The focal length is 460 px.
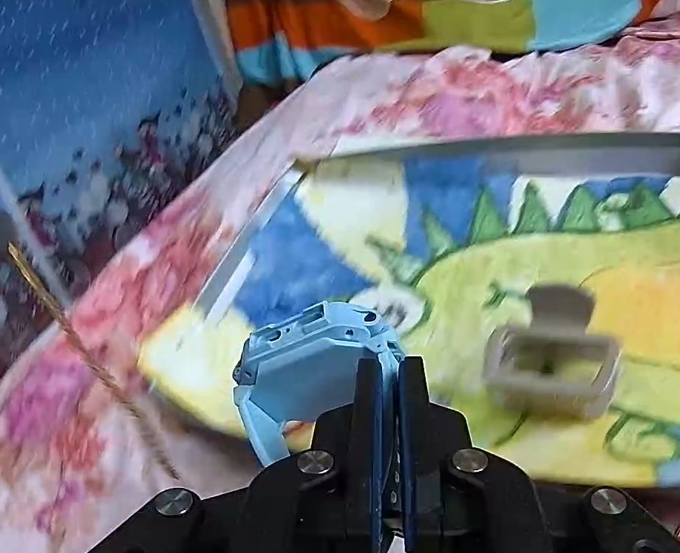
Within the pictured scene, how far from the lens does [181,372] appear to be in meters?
0.269

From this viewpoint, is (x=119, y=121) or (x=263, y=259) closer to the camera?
(x=263, y=259)

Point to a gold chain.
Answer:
[89, 355]

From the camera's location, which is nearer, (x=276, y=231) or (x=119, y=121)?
(x=276, y=231)

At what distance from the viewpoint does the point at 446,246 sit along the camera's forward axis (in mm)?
303

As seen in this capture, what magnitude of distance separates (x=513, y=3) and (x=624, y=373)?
1.130 metres

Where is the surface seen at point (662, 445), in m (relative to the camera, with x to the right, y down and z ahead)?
(0.131, 0.072, 0.143)

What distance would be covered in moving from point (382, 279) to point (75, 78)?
35.95 inches

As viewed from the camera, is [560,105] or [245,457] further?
[560,105]

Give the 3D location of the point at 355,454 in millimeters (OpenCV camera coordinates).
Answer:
(3, 35, 85)

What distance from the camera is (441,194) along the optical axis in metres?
0.339

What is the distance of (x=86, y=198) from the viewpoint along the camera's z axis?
86.7 centimetres

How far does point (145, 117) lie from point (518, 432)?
1.079m

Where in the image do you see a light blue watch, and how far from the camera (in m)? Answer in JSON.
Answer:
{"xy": [303, 363], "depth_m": 0.135}

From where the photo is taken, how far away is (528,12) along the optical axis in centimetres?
94.5

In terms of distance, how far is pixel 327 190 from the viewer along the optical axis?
39.0 cm

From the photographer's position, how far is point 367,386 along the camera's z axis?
107 mm

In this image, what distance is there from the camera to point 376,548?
0.227 ft

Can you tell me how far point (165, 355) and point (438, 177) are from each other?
24.0cm
